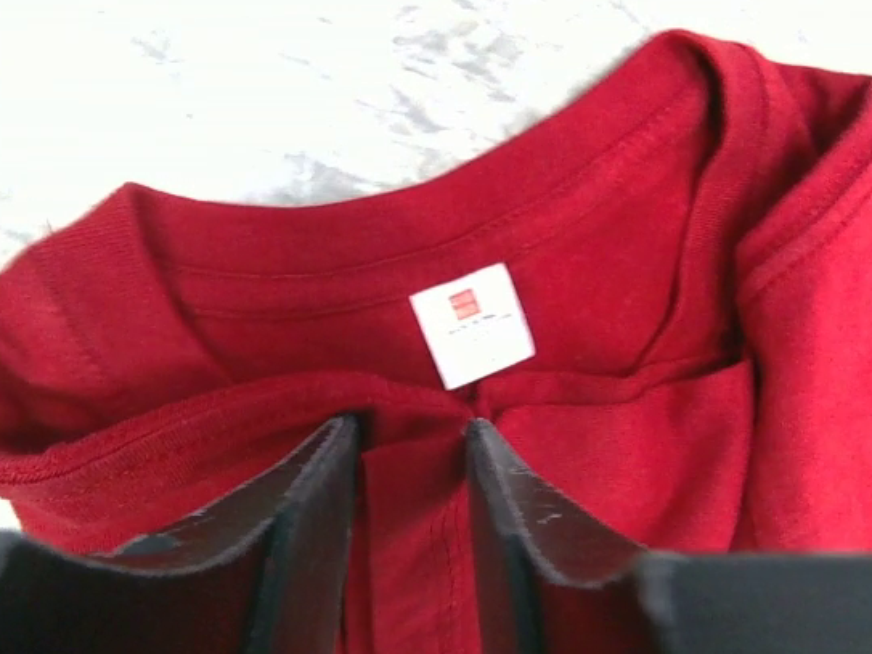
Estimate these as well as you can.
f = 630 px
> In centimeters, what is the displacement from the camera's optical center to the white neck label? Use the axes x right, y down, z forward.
(0.9, -0.8, 16.2)
